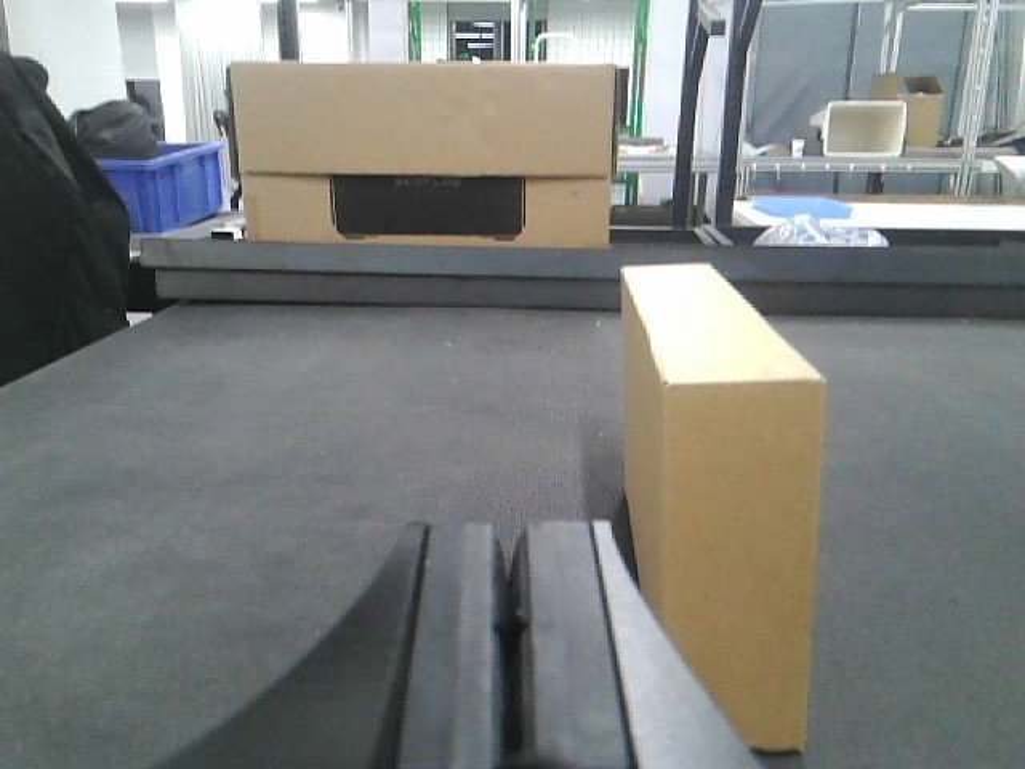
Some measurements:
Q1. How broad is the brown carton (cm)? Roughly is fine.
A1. From the image, the width of the brown carton is estimated at 21 centimetres.

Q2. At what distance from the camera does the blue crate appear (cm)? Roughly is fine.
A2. The photo places the blue crate at a depth of 161 centimetres.

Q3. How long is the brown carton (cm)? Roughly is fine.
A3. The estimated length of the brown carton is 46 centimetres.

